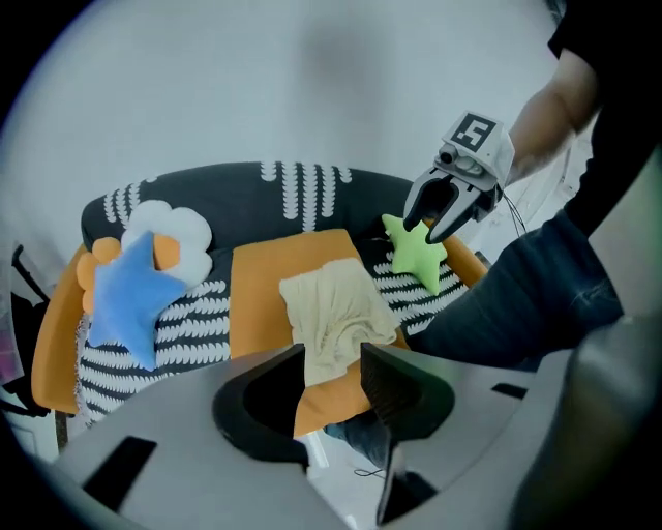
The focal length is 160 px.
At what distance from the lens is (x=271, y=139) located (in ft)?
1.287

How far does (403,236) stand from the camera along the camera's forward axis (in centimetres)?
58.6

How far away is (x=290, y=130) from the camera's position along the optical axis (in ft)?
1.283

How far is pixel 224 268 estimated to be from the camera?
45.5 centimetres

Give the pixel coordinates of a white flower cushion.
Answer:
[171,234]

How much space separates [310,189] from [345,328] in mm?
453

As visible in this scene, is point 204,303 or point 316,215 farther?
point 316,215

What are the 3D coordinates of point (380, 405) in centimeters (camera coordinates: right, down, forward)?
(2.7, 7.7, 6.9)

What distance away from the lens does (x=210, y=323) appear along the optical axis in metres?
0.340

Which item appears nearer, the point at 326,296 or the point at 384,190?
the point at 326,296

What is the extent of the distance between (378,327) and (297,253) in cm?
30.0

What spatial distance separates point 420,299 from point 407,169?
0.580 metres

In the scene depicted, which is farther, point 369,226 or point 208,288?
point 369,226

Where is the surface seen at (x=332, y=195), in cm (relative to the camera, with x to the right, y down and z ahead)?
(0.5, -25.9, 53.2)

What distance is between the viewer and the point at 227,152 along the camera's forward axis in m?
0.371

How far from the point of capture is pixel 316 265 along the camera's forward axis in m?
0.429

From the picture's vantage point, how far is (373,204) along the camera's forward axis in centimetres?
61.2

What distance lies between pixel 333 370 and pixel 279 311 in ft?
0.540
